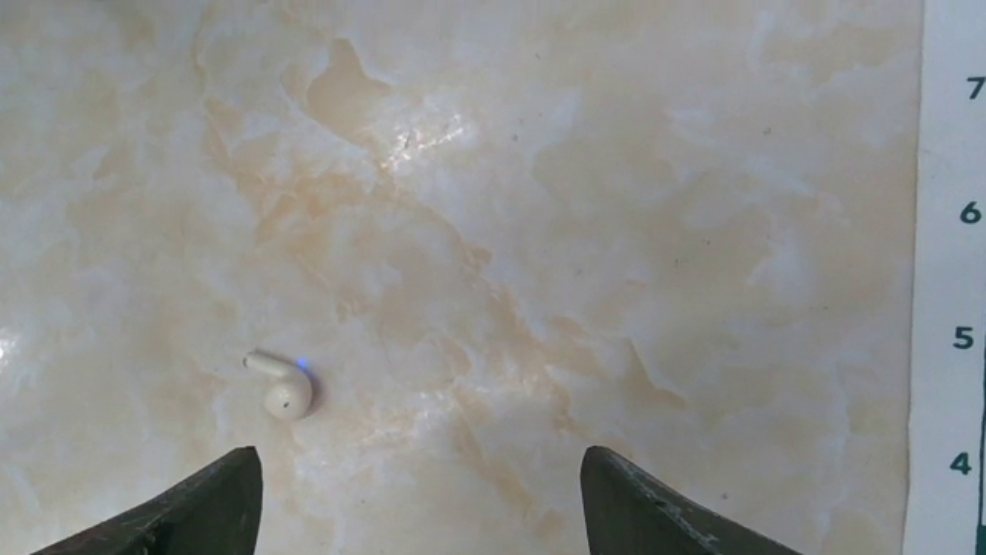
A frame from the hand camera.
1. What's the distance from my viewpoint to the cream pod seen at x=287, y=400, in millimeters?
I'd say 241 mm.
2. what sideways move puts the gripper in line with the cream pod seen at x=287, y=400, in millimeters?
51 mm to the left, more or less.
